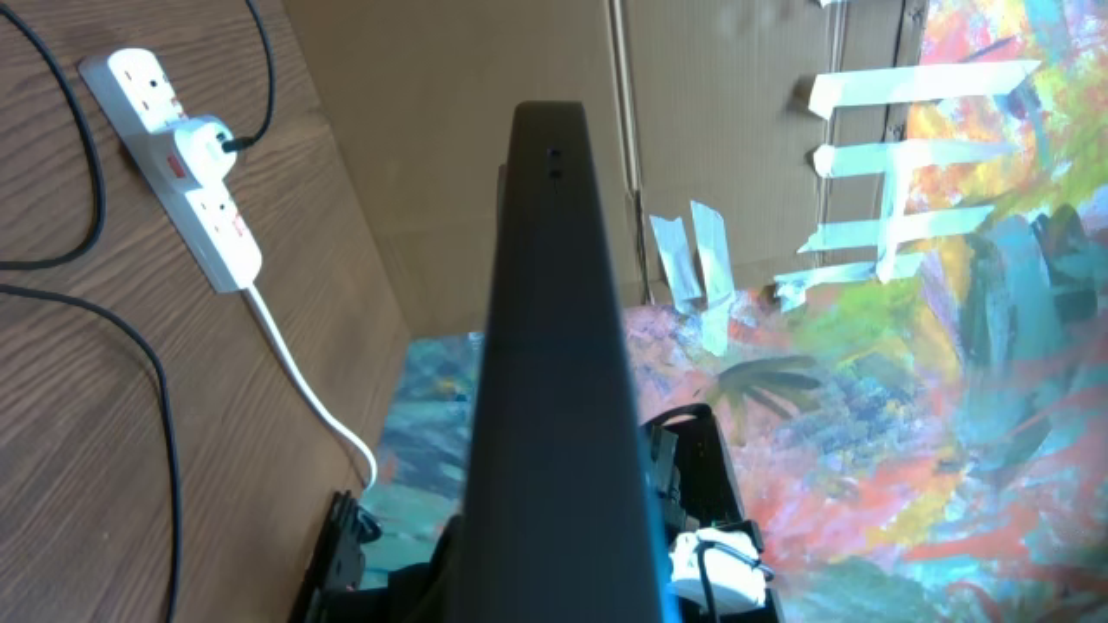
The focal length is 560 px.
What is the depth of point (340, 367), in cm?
74.2
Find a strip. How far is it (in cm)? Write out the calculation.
Pixel: (871, 87)
Edges: (811, 98), (1036, 67)
Size in the image = √((1036 − 811)² + (98 − 67)²) = 227 px
True size ≈ 33.7 cm
Distance = focal length × true size / size in the image = 560 × 33.7 / 227 = 83.1 cm
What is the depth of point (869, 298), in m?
1.04
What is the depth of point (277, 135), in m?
0.68
